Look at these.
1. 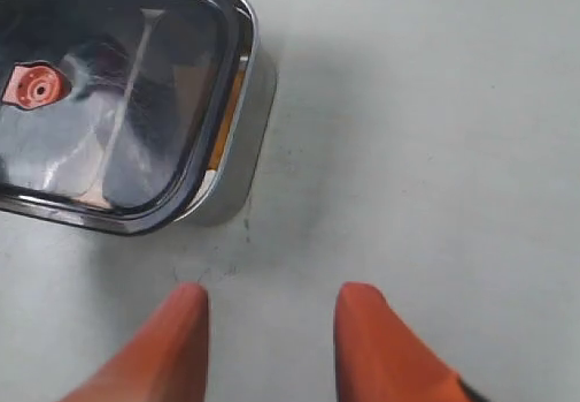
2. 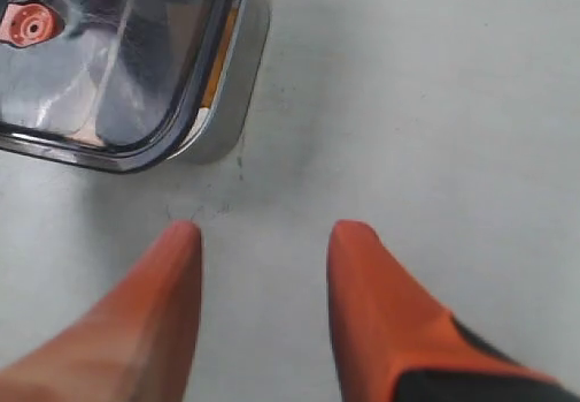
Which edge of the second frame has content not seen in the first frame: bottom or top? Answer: bottom
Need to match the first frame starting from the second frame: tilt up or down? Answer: up
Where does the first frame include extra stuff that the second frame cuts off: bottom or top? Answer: top
